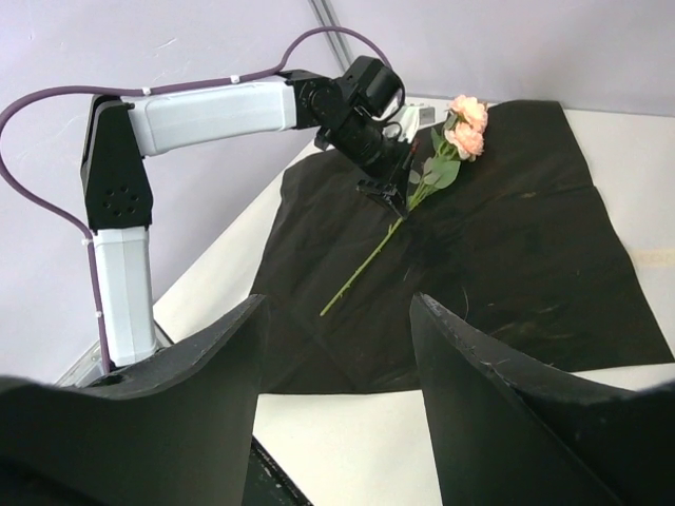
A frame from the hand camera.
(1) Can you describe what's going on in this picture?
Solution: A black and white robot arm reaches over a black cloth on a white surface, with its gripper at the stem of some peach-pink flowers. Two dark gripper jaws fill the bottom of the view, and pale walls stand behind.
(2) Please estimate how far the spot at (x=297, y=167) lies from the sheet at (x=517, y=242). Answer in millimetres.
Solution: I'd say 512 millimetres.
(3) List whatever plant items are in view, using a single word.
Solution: Flowers
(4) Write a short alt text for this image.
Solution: A robot arm reaches for a stem of peach-pink flowers lying on a black cloth.
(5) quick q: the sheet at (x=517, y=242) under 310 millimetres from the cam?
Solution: no
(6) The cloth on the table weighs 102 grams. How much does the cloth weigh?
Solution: The cloth weighs 102 grams.
